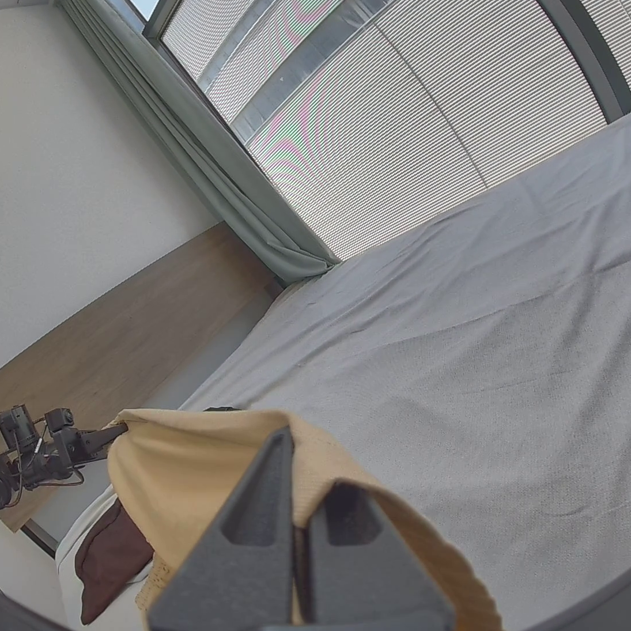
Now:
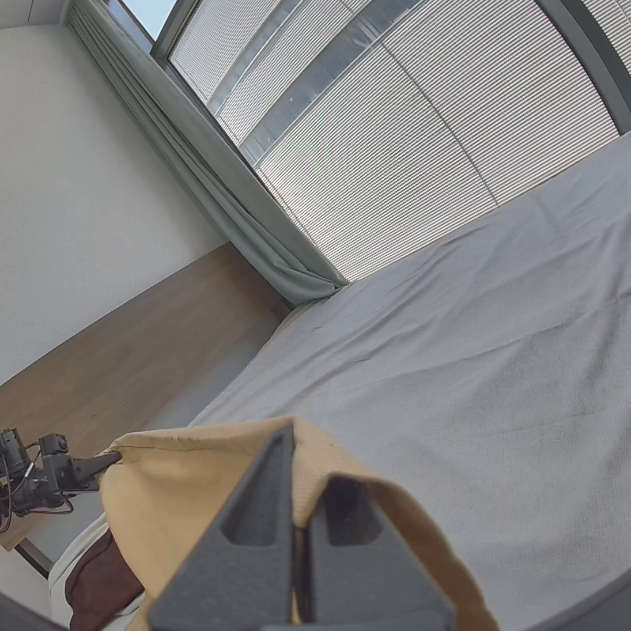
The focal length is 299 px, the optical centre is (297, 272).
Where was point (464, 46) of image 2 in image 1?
[457, 31]
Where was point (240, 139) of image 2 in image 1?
[230, 118]
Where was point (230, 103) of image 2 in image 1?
[219, 82]
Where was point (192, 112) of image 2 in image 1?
[185, 92]
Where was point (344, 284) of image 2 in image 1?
[336, 263]
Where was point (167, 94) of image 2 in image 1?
[160, 74]
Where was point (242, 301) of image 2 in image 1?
[237, 279]
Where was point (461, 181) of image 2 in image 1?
[451, 163]
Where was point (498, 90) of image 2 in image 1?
[489, 75]
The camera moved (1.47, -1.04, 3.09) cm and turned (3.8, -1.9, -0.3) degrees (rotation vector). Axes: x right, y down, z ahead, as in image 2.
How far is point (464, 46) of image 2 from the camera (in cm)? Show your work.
In image 1: (457, 31)
Lens distortion: too large to triangulate
Estimated depth: about 80.0 cm
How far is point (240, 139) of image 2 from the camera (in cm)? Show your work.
In image 1: (230, 118)
Lens distortion: too large to triangulate
Estimated depth: about 137.4 cm
